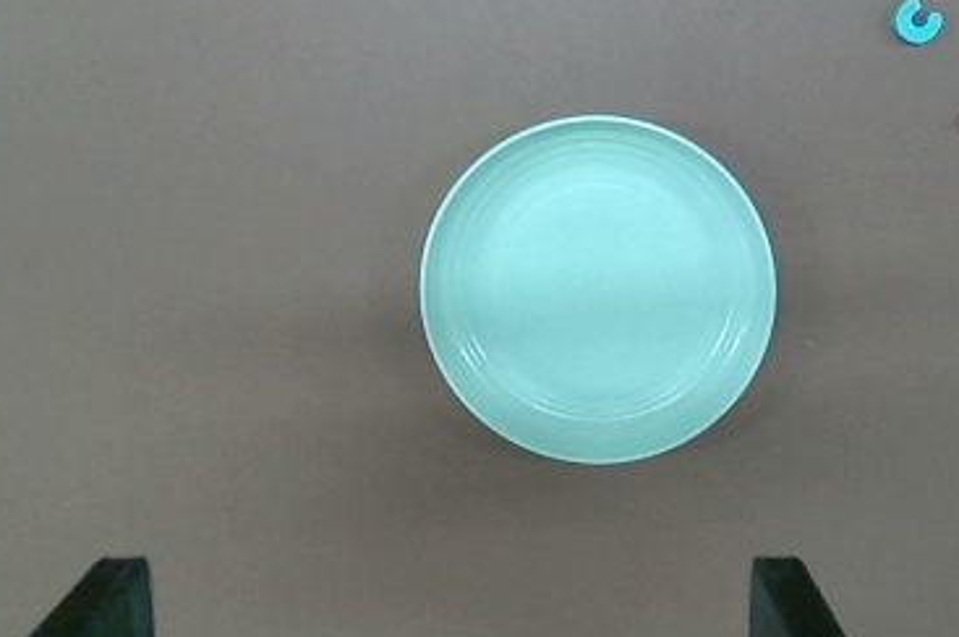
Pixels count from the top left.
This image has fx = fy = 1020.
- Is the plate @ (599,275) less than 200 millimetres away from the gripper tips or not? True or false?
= false
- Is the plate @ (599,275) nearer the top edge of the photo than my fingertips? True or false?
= true
